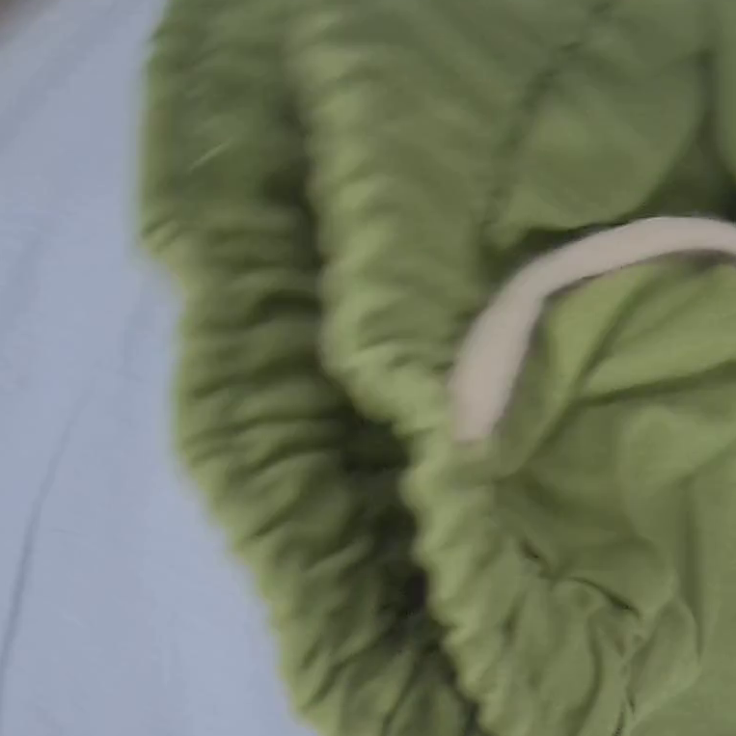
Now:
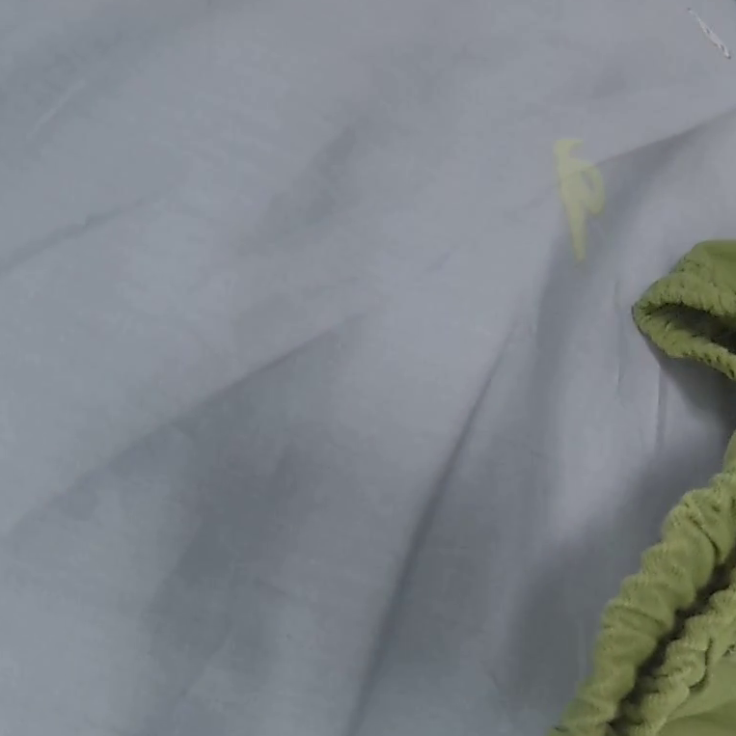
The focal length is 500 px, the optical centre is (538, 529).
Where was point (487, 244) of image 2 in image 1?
[112, 285]
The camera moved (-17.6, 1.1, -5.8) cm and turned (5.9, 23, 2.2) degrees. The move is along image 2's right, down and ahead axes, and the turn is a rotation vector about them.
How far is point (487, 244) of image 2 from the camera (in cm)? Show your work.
In image 1: (112, 285)
Lens distortion: too large to triangulate
Depth ≈ 12.5 cm
